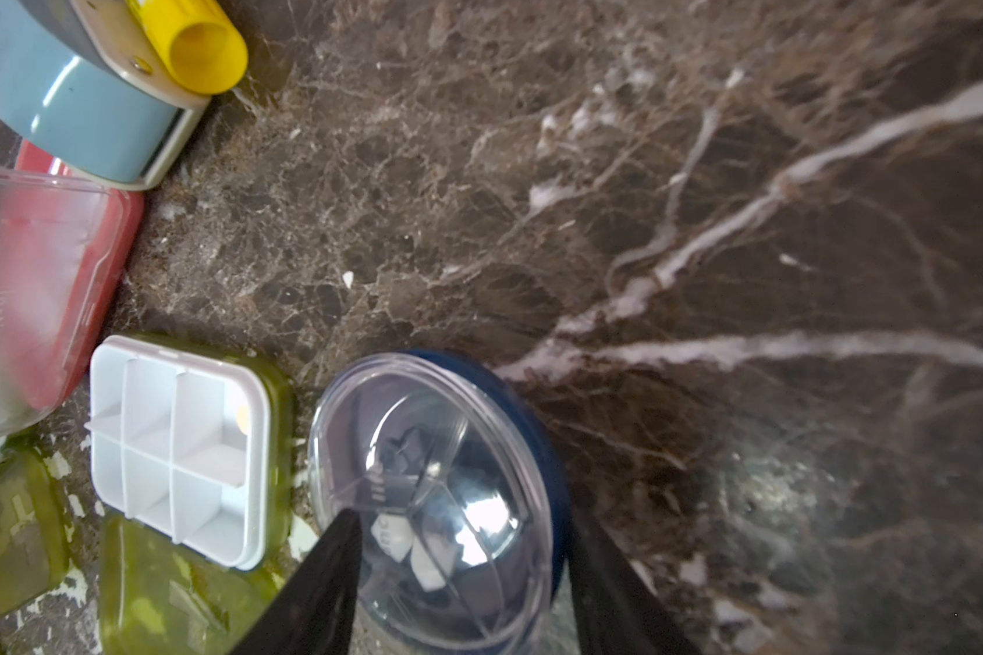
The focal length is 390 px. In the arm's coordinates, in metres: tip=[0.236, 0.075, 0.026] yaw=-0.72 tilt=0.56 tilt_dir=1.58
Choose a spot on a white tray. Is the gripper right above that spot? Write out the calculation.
White tray: at (180, 469)
Where the gripper would land: (466, 526)
Gap right in the image: about -0.102 m
Gap up in the image: about -0.003 m
Image right, in the arm's axes = (cos(yaw), sin(yaw)) = (cos(-0.72), sin(-0.72)) = (0.752, -0.659)
Image up, in the arm's axes = (-sin(yaw), cos(yaw)) = (0.659, 0.752)
Move = gap right * image right + gap up * image up = -0.102 * (0.752, -0.659) + (-0.003) * (0.659, 0.752) = (-0.079, 0.065) m
Target = tip + move = (0.236, 0.075) + (-0.079, 0.065) = (0.157, 0.140) m
Length of the move = sqrt((-0.079)^2 + 0.065^2) = 0.102 m
Lined up (within 0.02 m)? 0.102 >= 0.02, so no
